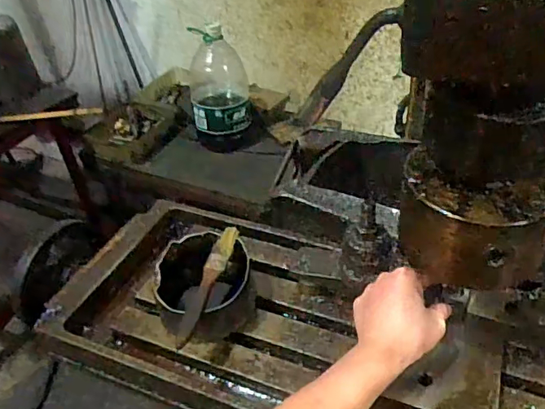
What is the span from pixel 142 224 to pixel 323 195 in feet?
0.811

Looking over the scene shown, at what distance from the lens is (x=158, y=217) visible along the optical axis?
707 millimetres

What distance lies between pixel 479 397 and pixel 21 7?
2.014 metres

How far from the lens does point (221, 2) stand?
1.779 meters

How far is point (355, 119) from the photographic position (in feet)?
5.842

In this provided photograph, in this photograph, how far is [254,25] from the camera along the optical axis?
178.2 cm

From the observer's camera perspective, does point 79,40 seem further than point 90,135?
Yes

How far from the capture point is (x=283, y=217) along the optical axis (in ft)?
2.423

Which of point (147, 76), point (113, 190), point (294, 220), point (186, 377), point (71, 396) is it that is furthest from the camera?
point (147, 76)

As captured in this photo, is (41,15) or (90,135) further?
(41,15)

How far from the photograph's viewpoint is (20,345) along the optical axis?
5.140ft

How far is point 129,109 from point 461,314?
1.389m

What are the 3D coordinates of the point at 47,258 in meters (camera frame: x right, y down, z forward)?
(-0.294, 0.071, 0.677)

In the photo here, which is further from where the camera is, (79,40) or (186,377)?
(79,40)

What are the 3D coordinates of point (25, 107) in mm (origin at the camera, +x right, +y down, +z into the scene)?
(-659, -259, 1387)

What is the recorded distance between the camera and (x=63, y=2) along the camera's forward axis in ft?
6.512

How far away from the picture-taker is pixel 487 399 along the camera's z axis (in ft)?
1.424

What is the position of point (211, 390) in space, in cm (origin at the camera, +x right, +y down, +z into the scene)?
(-5.8, 17.8, 48.5)

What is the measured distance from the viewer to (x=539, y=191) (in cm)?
37.3

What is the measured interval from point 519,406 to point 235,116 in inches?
48.14

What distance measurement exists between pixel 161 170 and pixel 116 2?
89.0cm

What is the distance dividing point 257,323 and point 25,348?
4.199ft

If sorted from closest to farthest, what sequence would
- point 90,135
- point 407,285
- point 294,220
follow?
point 407,285, point 294,220, point 90,135
